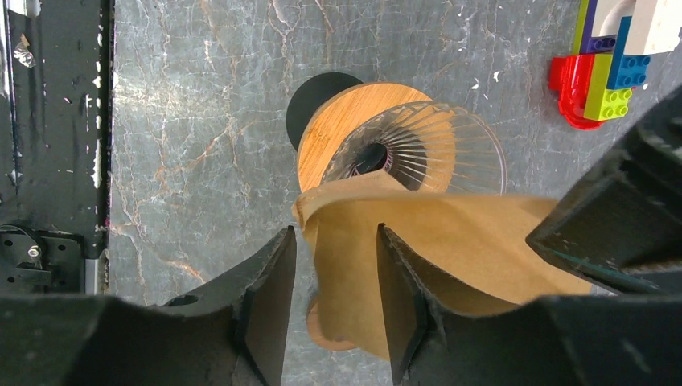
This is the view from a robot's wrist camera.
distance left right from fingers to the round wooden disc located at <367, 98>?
right: 1.7 centimeters
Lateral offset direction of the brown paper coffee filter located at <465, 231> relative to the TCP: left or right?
right
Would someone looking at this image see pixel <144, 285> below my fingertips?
yes
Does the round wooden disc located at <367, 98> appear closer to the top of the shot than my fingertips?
yes
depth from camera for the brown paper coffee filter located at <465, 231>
16.2 centimeters
